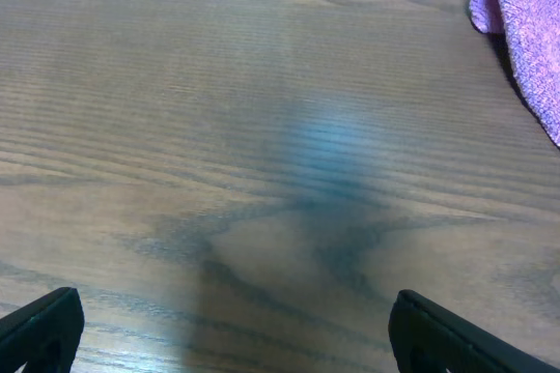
> Find the offset of the purple cloth at (526, 19) from the fingertip point, expressed in the gripper frame. [mm] Use signs: + is right and down and forward.
[218, -75, 207]
